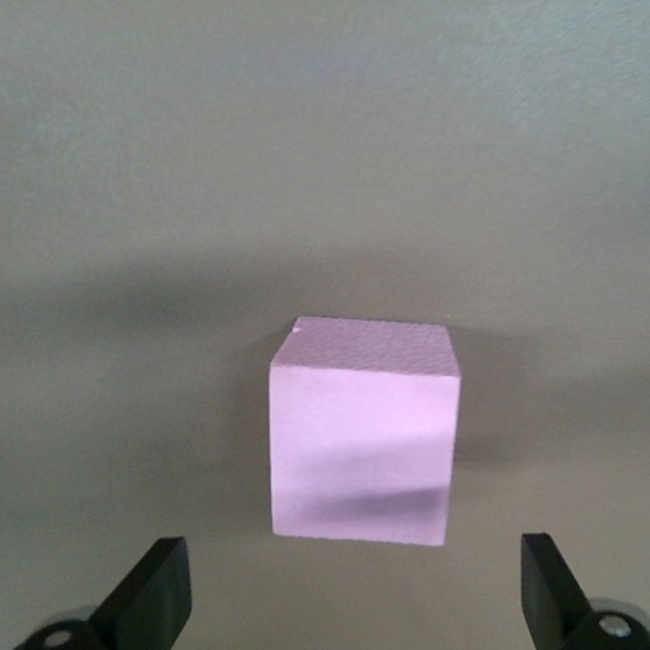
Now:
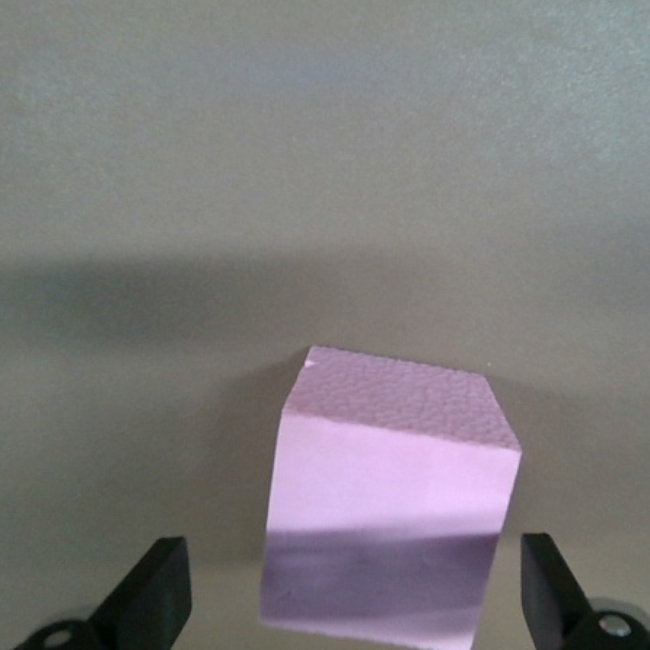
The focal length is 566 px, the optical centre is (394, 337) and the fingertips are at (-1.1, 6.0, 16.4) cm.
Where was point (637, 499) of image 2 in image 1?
[586, 418]
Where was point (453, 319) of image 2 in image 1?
[415, 282]
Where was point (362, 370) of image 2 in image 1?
[339, 331]
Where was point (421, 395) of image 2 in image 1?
[386, 345]
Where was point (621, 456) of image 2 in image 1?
[568, 383]
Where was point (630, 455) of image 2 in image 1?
[576, 381]
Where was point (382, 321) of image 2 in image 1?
[355, 290]
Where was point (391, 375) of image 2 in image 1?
[363, 332]
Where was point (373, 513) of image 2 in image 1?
[351, 437]
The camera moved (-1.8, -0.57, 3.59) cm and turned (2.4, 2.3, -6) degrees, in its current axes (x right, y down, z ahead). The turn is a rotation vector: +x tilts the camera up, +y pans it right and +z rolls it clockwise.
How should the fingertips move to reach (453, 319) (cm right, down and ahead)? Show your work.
Same point in image 1: (415, 282)
Lens distortion: small
With the camera's turn undone = (415, 282) rotated by (-2.4, -2.3, 6) degrees = (397, 307)
Shift in x = 397 - 453 = -56 px
Pixels from centre = 397 - 394 = 3 px
Depth = (focal length * move right - pixels from centre * move ahead) / shift = (566 * (-1.8) - 3 * 3.59) / (-56) = (-1018.8 - 10.77) / (-56) = -1029.57 / (-56) = 18.4 cm
Right of the camera = (x - centre x) * depth / focal length = (453 - 394) * 18.4 / 566 = 1.9 cm
Down from the camera = (y - centre y) * depth / focal length = (319 - 337) * 18.4 / 566 = -0.6 cm
From the fingertips = (right, down, depth) - fingertips = (1.9, -0.6, 18.4) - (-1.1, 6.0, 16.4) = (3.0, -6.6, 2.0) cm
Would closing now pinch that exact spot? no
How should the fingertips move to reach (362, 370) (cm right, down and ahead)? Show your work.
Same point in image 1: (339, 331)
Lens distortion: small
With the camera's turn undone = (339, 331) rotated by (-2.4, -2.3, 6) degrees = (316, 348)
Shift in x = 316 - 362 = -46 px
Pixels from centre = 316 - 394 = -78 px
Depth = (focal length * move right - pixels from centre * move ahead) / shift = (566 * (-1.8) - (-78) * 3.59) / (-46) = (-1018.8 - (-280.02)) / (-46) = -738.78 / (-46) = 16.1 cm
Right of the camera = (x - centre x) * depth / focal length = (362 - 394) * 16.1 / 566 = -0.9 cm
Down from the camera = (y - centre y) * depth / focal length = (370 - 337) * 16.1 / 566 = 0.9 cm
From the fingertips = (right, down, depth) - fingertips = (-0.9, 0.9, 16.1) - (-1.1, 6.0, 16.4) = (0.2, -5.1, -0.3) cm
Would closing now pinch that exact spot? no
